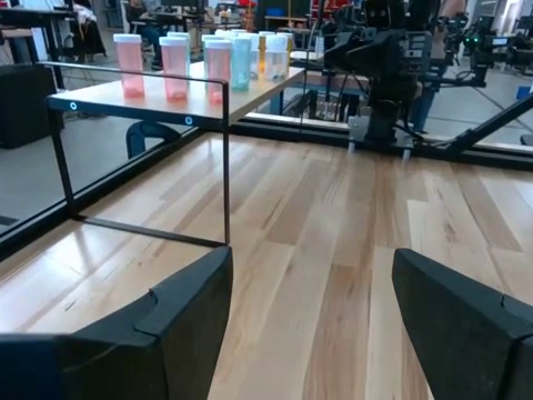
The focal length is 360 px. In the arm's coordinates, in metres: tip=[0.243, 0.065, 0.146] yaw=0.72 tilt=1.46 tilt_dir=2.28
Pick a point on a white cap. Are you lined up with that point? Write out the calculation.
White cap: pixel (121, 38)
Where the gripper would land if it went straight down: below the picture
Gap right in the picture ≈ -0.181 m
Gap up in the picture ≈ 0.305 m
Picture right, in the arm's axes = (cos(yaw), sin(yaw)) = (cos(0.72), sin(0.72)) = (0.752, 0.659)
Picture up, in the arm's axes = (-sin(yaw), cos(yaw)) = (-0.659, 0.752)
Move = gap right × picture right + gap up × picture up = -0.181 × (0.752, 0.659) + 0.305 × (-0.659, 0.752) = (-0.337, 0.110) m
Target = tip + move = (0.243, 0.065) + (-0.337, 0.110) = (-0.094, 0.175) m
Distance to move = √((-0.337)² + 0.110²) = 0.354 m
Lined up (within 0.02 m)? 0.354 ≥ 0.02, so no
